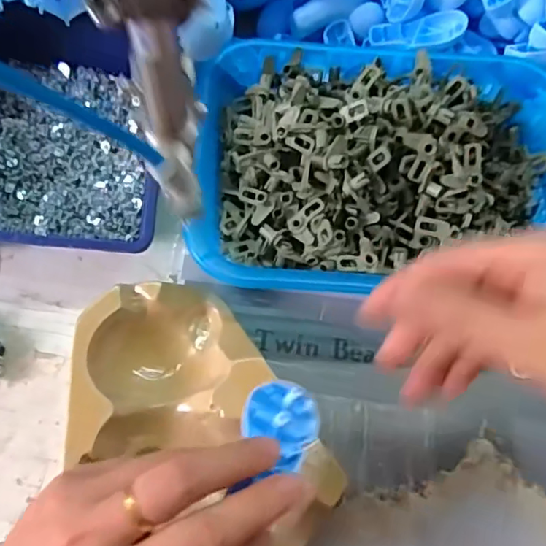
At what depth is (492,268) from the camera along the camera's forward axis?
9.69 inches

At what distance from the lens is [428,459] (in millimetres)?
369

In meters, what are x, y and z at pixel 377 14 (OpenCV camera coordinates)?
(0.078, -0.195, 0.445)

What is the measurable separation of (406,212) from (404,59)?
0.398ft

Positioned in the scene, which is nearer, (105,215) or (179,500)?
(179,500)

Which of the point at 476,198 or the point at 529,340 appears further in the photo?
the point at 476,198

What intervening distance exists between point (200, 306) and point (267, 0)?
259 mm

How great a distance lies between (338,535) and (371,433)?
69mm

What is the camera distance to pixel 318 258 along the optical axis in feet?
1.198

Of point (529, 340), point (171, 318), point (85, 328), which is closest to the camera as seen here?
point (529, 340)

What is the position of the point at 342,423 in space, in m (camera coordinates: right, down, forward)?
(0.047, 0.103, 0.374)

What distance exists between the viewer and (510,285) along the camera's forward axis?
0.790 feet

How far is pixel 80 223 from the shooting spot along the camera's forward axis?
386mm

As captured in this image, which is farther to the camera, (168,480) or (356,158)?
(356,158)

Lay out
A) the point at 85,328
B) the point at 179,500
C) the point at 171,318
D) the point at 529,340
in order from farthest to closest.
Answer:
the point at 171,318, the point at 85,328, the point at 529,340, the point at 179,500

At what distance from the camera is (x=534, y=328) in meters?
0.234

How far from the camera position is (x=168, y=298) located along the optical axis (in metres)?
0.357

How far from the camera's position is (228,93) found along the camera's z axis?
434 millimetres

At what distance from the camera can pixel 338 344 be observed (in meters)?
0.393

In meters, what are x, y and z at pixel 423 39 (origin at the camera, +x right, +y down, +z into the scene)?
(0.111, -0.172, 0.437)

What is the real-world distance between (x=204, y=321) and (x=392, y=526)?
181 mm

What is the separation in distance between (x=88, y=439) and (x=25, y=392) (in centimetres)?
8.6

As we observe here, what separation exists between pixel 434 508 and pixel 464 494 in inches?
0.88
